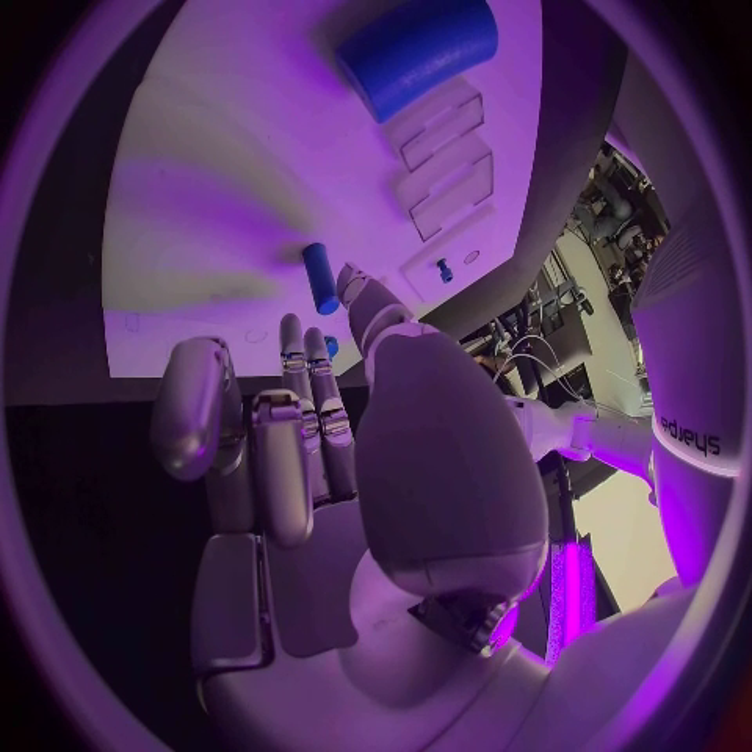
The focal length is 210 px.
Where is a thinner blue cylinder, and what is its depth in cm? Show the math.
Pixel: (314, 257)
Endpoints: (312, 245), (329, 313)
Size in the image = sqrt((329 - 312)^2 + (313 - 245)^2) = 70 px
True size: about 4.2 cm
Distance from the camera = focal length * true size / size in the image = 210 * 4.2 / 70 = 12.6 cm
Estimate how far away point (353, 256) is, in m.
0.17
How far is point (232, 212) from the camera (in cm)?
8.8
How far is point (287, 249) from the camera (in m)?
0.13
